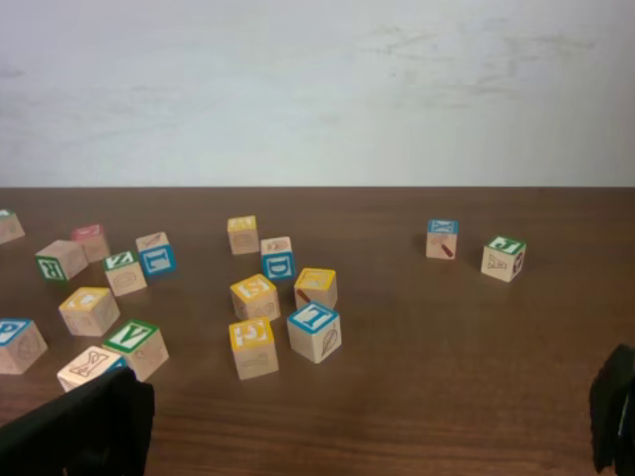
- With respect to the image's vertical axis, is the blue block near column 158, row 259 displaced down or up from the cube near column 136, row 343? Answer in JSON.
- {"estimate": "up"}
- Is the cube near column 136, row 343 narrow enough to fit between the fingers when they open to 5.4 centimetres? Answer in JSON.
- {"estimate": true}
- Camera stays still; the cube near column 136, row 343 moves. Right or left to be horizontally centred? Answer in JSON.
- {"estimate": "right"}
